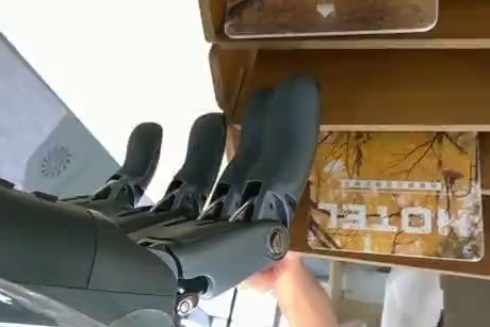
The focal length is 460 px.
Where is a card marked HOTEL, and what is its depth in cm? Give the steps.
Pixel: (401, 195)
Edge pixels: (312, 197), (480, 197)
Span in pixels = 480 - 312 = 168 px
Real span ≈ 5.1 cm
Distance = focal length * real span / span in pixels = 460 * 5.1 / 168 = 14.0 cm
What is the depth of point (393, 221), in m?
0.144
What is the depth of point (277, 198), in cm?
12.5
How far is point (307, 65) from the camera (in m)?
0.156
